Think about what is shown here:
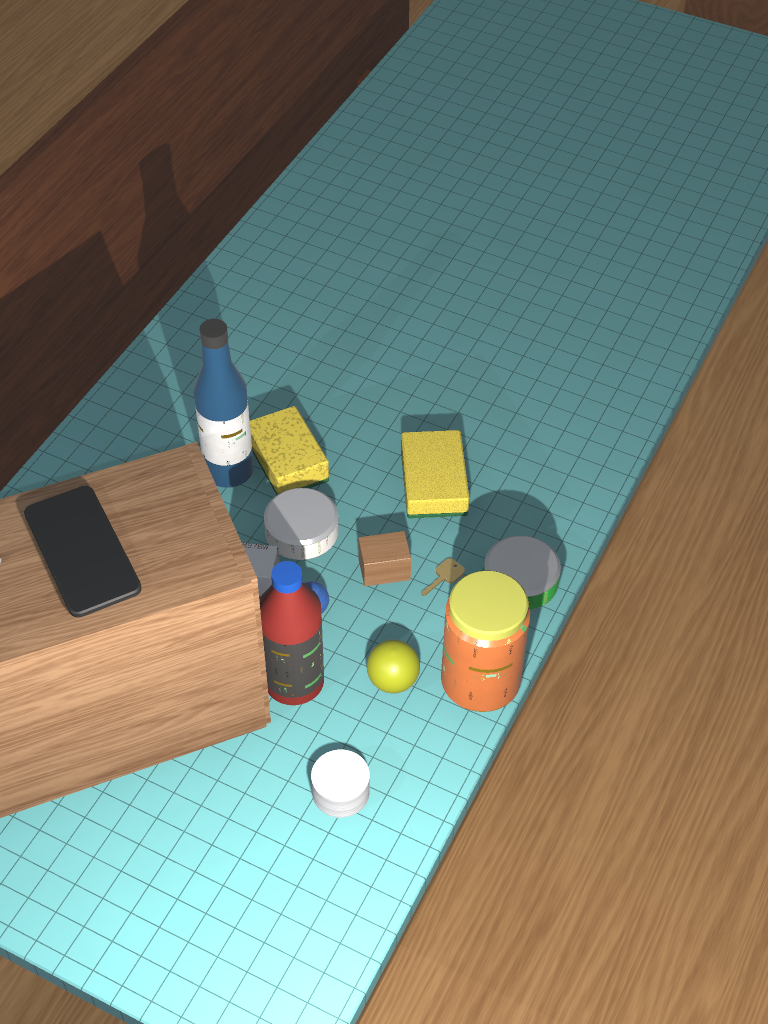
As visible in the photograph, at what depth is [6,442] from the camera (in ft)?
6.485

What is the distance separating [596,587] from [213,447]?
3.454 feet

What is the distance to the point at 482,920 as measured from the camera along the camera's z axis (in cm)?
219.7

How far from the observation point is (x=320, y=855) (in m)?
1.472

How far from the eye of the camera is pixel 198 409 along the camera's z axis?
1.688 meters

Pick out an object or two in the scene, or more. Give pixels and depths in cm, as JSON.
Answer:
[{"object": "ball", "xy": [393, 666], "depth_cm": 155.2}]

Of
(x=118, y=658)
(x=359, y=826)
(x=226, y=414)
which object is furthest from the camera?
(x=226, y=414)

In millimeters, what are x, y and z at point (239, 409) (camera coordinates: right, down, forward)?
(-163, -116, 1684)

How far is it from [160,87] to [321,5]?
0.465m

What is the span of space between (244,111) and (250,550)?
2.862 ft

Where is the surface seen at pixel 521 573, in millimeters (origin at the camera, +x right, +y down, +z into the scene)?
(152, 68, 1652)

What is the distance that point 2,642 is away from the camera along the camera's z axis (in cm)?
132.6

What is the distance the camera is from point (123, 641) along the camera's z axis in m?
1.360

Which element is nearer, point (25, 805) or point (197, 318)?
point (25, 805)

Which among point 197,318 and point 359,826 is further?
point 197,318

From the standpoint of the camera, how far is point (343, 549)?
171.6 centimetres

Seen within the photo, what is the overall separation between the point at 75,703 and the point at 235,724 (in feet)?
0.646

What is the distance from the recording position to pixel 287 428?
1785 mm
